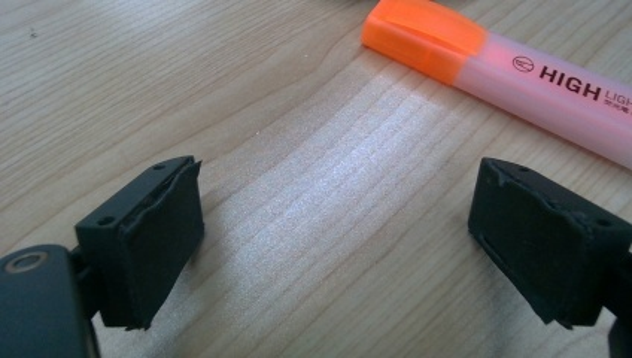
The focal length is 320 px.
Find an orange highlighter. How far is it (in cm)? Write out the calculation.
Location: (573, 102)
Endpoints: (494, 104), (521, 44)
Size in the image = √((521 − 494)² + (104 − 44)²) = 66 px
Physical size ≈ 2.3 cm
Distance = focal length × physical size / size in the image = 320 × 2.3 / 66 = 11.2 cm
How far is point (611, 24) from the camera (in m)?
0.14
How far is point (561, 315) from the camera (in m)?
0.06
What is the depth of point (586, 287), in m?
0.06
